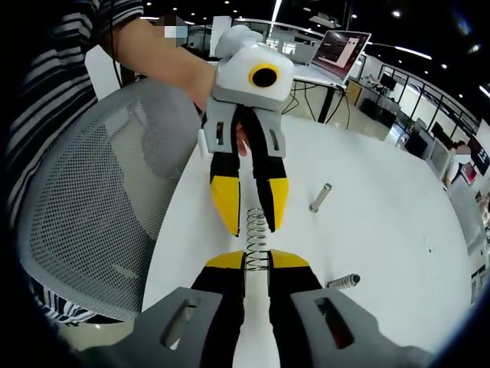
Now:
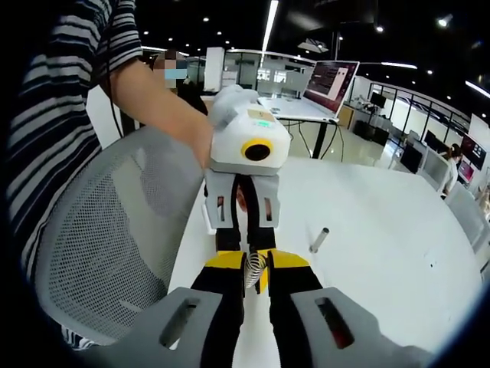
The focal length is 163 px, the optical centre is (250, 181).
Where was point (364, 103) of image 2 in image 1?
[373, 83]
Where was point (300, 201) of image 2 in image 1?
[302, 158]
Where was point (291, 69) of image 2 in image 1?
[300, 41]
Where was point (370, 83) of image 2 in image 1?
[382, 65]
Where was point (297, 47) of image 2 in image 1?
[308, 20]
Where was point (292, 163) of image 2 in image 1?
[297, 124]
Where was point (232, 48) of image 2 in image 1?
[240, 17]
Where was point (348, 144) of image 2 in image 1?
[354, 119]
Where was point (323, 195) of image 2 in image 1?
[326, 157]
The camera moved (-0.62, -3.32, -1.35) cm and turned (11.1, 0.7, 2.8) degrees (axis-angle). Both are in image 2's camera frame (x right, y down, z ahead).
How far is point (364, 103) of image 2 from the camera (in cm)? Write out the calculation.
Same point in image 1: (373, 83)
Lens distortion: too large to triangulate
Estimated depth ≈ 392.9 cm
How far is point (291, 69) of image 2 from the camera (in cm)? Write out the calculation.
Same point in image 1: (300, 41)
Lens distortion: too large to triangulate
Estimated depth ≈ 424.9 cm
